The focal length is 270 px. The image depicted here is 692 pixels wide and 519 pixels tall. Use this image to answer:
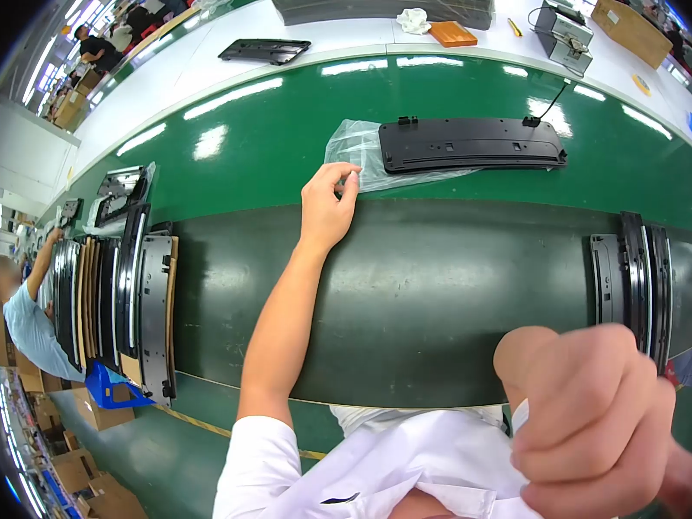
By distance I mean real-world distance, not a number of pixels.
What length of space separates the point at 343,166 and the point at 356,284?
0.18m

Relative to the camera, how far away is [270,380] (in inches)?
12.69

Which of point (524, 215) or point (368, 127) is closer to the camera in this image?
point (524, 215)

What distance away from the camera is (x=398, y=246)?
401 mm

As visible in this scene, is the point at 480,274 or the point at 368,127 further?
the point at 368,127

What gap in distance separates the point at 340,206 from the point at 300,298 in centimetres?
14.0

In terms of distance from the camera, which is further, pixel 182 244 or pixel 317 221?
pixel 182 244

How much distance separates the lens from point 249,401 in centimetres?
31.2

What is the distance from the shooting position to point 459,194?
1.337 feet

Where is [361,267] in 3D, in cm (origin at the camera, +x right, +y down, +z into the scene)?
(2.4, 1.3, 40.9)

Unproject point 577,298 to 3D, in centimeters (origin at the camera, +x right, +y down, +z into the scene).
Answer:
(39.2, 6.0, 32.0)

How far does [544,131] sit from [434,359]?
1.561ft

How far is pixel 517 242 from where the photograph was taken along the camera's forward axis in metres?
0.36

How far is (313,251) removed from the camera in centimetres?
37.0

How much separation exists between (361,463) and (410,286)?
26.3 centimetres

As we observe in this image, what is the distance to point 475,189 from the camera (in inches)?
15.83

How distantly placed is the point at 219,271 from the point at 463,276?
0.43 m

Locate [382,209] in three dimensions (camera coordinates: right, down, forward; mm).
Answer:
(57, -81, 416)

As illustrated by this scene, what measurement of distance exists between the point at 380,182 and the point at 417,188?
6.2cm

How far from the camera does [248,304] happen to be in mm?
449

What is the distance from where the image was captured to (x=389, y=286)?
39.7cm
